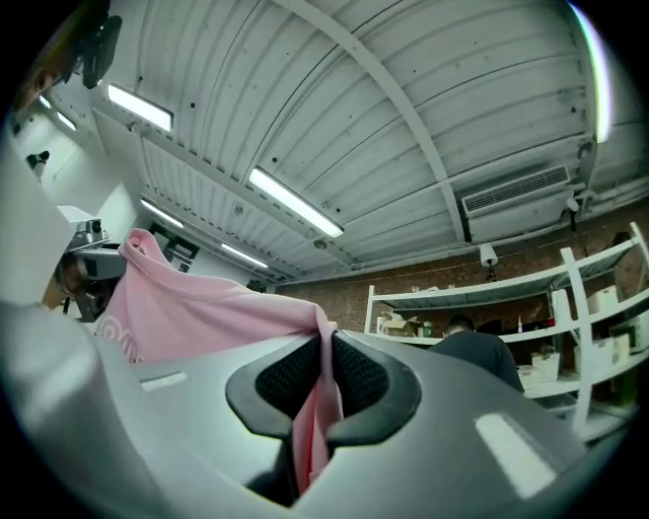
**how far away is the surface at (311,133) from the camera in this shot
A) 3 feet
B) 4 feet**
B

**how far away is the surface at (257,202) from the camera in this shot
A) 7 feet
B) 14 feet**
A

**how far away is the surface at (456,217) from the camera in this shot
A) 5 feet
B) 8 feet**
A

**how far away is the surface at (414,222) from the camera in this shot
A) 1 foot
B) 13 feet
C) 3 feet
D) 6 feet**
D

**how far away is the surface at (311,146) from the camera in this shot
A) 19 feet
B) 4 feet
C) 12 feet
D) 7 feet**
B

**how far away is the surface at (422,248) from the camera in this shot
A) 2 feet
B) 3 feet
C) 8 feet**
C

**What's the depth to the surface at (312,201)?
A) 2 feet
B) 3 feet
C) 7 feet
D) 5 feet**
C

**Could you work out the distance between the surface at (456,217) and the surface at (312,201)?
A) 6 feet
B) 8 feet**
A

